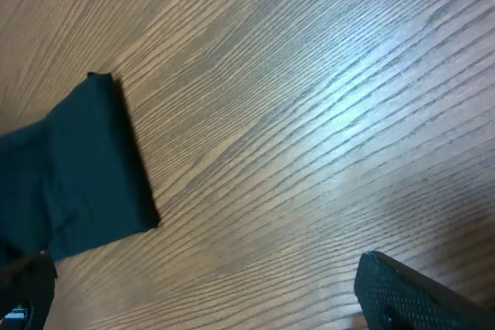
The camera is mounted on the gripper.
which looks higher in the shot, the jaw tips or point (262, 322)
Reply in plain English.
The jaw tips are higher in the shot.
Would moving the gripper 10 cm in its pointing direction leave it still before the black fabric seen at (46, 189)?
Yes
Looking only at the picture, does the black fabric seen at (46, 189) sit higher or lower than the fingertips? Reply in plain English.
The black fabric seen at (46, 189) is higher in the picture.
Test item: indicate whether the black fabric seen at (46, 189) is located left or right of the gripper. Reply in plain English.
Measured against the claw, the black fabric seen at (46, 189) lies left.
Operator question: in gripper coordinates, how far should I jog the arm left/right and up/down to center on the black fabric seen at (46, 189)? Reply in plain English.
In the end effector's frame, pointing the fingers straight at the black fabric seen at (46, 189) calls for a shift of 23.1 cm to the left and 17.6 cm down.
